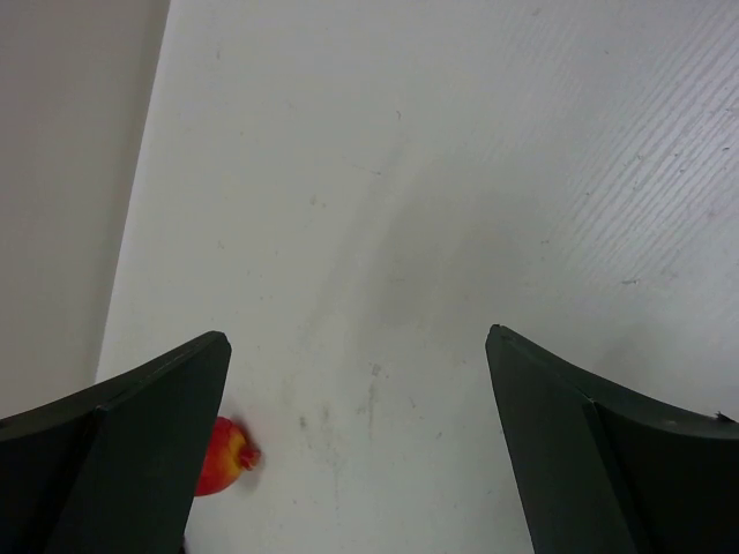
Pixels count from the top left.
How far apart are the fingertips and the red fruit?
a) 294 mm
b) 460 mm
a
